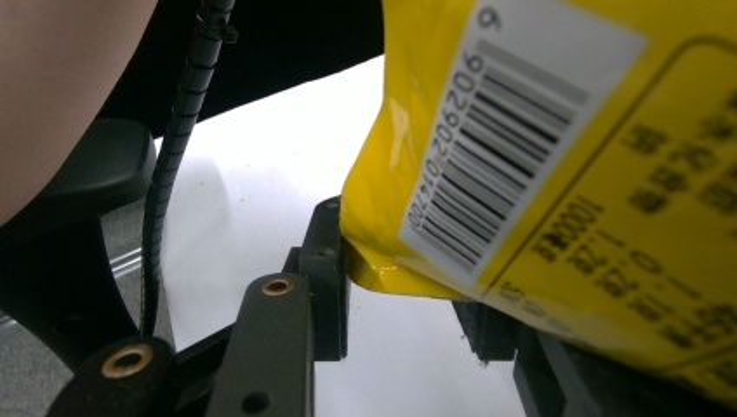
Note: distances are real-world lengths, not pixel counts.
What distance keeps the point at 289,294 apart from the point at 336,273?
1.3cm

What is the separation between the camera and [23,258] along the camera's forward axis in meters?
0.240

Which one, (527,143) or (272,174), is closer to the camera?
(527,143)

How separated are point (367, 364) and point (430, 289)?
0.132 m

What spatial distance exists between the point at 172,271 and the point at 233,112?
18.9cm

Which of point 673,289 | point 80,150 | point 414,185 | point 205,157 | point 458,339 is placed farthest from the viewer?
point 205,157

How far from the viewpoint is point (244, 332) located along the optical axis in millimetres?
63

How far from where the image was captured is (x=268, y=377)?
0.177 feet

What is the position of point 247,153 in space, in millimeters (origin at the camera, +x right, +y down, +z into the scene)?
(-106, -48, 333)

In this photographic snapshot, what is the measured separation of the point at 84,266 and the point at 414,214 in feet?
0.966

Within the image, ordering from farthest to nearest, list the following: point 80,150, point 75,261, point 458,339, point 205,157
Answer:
point 205,157 > point 75,261 > point 80,150 > point 458,339

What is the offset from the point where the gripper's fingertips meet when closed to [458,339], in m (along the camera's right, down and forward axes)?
(0.038, 0.063, 0.085)

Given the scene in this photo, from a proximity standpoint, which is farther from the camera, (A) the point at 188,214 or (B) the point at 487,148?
(A) the point at 188,214

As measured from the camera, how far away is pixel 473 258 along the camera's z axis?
0.062 meters

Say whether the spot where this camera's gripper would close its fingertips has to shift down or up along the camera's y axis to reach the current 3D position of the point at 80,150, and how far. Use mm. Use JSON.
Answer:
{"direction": "up", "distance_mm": 42}

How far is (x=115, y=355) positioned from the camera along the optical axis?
5.9cm

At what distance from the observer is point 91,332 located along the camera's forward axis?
30.6 centimetres

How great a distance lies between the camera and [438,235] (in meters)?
0.064

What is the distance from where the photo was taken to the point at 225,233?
0.272 meters

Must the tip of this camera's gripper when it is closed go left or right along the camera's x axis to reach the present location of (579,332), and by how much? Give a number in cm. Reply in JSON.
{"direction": "right", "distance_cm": 2.3}

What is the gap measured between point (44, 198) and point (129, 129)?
0.222 feet

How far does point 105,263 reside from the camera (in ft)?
0.911

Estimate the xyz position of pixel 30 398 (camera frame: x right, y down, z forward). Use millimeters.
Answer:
(-858, 485, 958)

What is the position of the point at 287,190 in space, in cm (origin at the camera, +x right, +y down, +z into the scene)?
(-6.2, -1.4, 29.4)

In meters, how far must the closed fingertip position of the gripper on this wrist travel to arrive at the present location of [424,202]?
0.050

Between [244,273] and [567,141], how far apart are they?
0.233 metres

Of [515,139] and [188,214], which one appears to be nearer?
[515,139]
